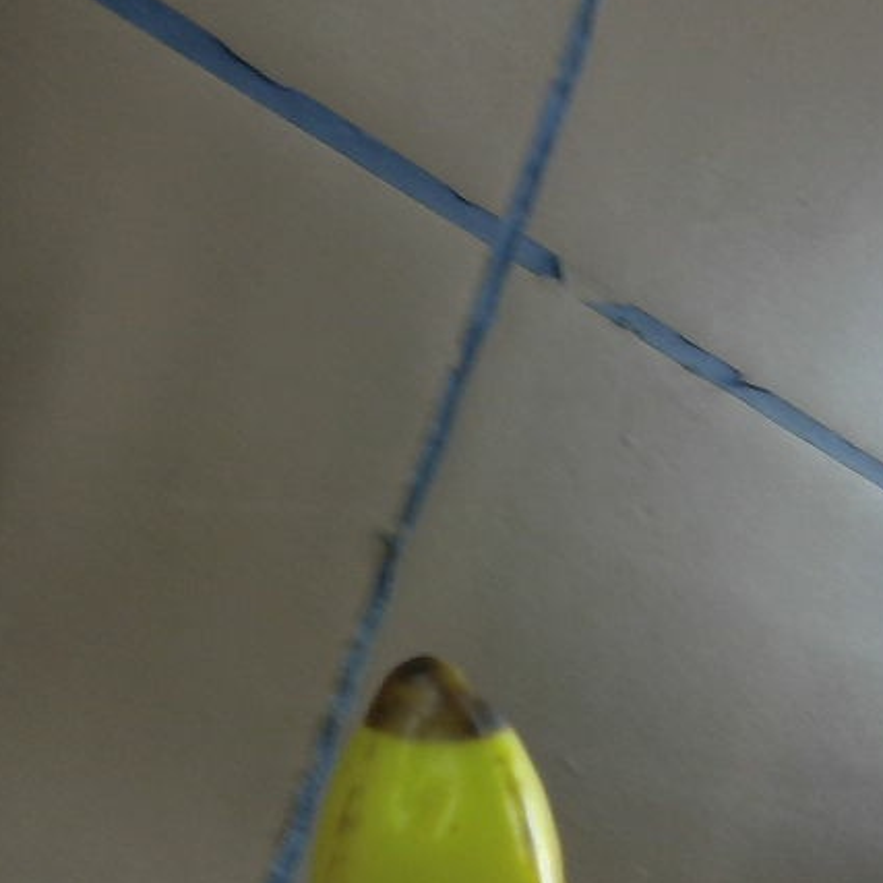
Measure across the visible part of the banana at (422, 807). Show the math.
Physical size ≈ 3.4 cm
Endpoints: (325, 807), (549, 807)
Apparent size = 549 − 325 = 224 px
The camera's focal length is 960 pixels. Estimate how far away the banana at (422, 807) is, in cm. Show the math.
Distance from the camera = focal length × physical size ÷ apparent size = 960 × 3.4 ÷ 224 = 14.6 cm
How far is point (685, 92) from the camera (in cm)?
35.7
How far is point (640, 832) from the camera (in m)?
0.40
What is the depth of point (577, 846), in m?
0.38
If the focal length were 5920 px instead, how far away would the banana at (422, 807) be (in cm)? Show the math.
Distance from the camera = focal length × physical size ÷ apparent size = 5920 × 3.4 ÷ 224 = 89.9 cm
